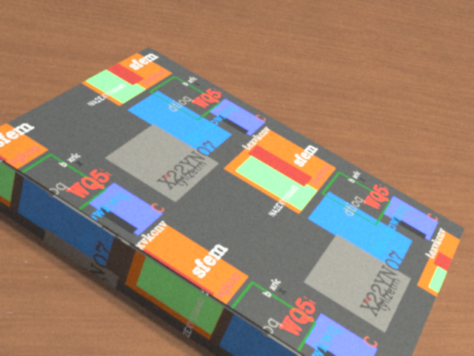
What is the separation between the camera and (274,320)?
10.96 inches

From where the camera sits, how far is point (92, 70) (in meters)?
0.42

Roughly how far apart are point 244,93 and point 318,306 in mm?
197

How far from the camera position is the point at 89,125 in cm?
33.5

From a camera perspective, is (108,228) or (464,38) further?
(464,38)

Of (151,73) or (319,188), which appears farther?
(151,73)

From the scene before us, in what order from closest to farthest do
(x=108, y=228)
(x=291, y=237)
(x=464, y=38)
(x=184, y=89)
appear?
(x=108, y=228), (x=291, y=237), (x=184, y=89), (x=464, y=38)

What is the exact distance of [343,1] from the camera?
0.63 metres

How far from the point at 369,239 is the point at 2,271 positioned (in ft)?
0.54

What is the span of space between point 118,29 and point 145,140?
154 mm

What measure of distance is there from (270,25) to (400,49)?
0.12m

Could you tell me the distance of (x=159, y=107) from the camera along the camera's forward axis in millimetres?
364

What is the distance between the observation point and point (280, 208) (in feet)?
1.09

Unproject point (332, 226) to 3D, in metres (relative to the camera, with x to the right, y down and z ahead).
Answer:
(0.045, 0.023, 0.335)

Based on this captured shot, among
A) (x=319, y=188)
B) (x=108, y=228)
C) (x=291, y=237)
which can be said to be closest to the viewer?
(x=108, y=228)

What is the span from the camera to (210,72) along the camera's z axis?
0.46 m

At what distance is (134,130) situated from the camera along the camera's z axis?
343 mm

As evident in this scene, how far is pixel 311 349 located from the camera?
0.894ft

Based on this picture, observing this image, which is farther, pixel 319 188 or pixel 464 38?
pixel 464 38

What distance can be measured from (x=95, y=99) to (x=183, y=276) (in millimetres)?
116

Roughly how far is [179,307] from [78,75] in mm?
181

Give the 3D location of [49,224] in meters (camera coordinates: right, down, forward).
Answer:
(-0.079, 0.020, 0.302)

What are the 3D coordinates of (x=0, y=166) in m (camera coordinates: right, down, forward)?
(-0.099, -0.005, 0.301)
